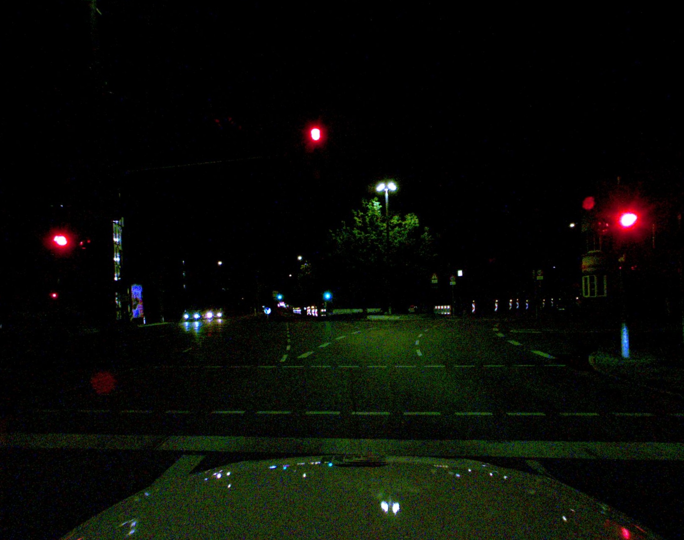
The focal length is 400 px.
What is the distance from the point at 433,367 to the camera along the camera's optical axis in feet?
30.6

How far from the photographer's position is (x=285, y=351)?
43.4 ft

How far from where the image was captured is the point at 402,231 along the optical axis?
142 feet

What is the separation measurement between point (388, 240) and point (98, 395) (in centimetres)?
3283

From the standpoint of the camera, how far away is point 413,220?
140 feet

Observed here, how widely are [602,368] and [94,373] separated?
1153 cm

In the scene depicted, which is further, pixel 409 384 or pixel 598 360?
pixel 598 360

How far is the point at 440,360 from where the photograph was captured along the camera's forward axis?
10.3 m

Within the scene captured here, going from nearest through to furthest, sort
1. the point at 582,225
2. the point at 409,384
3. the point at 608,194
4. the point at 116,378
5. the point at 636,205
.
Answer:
the point at 409,384 < the point at 116,378 < the point at 608,194 < the point at 636,205 < the point at 582,225

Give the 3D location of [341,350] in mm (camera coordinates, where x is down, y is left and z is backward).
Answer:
(2640, 14, -13227)

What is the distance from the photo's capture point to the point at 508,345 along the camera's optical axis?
13.0 m

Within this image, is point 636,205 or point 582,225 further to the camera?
point 582,225

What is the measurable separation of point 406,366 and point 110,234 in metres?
71.5

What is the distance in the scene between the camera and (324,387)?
744 centimetres

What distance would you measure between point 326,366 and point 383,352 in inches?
123

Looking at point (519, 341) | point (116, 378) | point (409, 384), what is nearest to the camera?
point (409, 384)

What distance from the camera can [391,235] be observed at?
43090mm

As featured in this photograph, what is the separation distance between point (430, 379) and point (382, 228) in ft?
113

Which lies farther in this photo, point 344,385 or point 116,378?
point 116,378

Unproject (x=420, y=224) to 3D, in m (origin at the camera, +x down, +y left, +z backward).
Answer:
(-5.10, -9.09, -46.79)

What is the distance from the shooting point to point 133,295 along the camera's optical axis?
4104cm

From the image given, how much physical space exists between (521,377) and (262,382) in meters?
5.15

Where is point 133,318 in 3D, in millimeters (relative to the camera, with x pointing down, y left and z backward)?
(4887, 21066, -40826)
